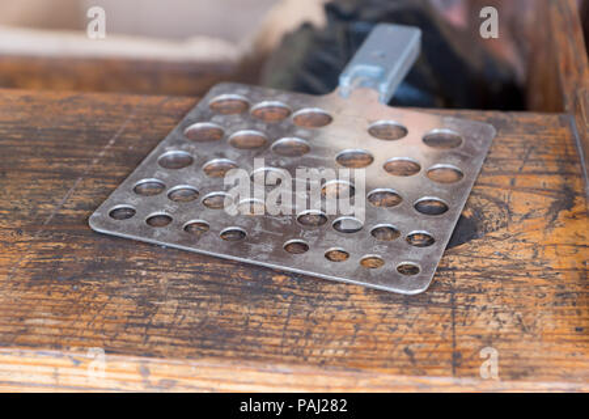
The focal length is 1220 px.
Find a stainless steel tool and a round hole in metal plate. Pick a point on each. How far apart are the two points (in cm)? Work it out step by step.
Stainless steel tool: pixel (313, 139), depth ≈ 65.1 cm
Round hole in metal plate: pixel (443, 139), depth ≈ 65.9 cm
Difference in the image plane ≈ 7.0 cm
Depth difference = 65.9 − 65.1 = 0.8 cm
Straight-line distance = √(difference in the image plane² + depth difference²) = √(7.0² + 0.8²) = 7.0 cm
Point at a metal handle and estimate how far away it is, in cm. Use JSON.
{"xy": [382, 60], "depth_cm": 70.6}
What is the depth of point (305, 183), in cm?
61.8
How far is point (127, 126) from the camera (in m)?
0.68
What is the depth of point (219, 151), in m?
0.64
